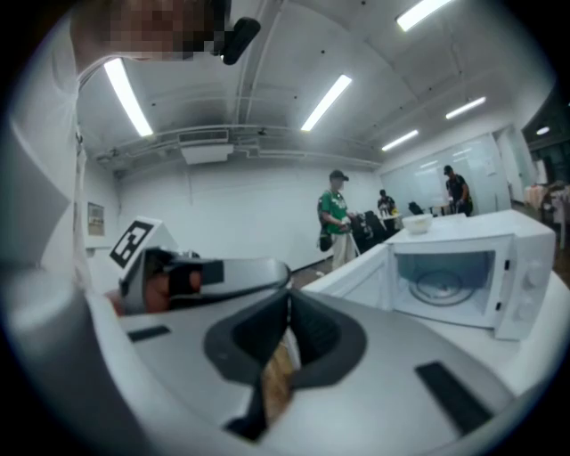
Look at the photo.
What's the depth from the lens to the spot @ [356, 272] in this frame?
roughly 0.27 m
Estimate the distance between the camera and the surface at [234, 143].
roughly 2.43 m
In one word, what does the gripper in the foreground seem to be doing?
Gripping
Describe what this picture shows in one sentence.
A wide-angle view over gripper jaws shows a white microwave with a bowl on top, with a few people in the room behind it.
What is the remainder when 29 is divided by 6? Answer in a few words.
The remainder is 5
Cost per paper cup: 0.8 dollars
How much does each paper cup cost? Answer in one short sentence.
Each paper cup costs 0.8 dollars.
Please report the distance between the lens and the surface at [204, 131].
roughly 1.78 m
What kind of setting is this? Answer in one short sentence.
It is a large indoor room with white walls and long ceiling lights.
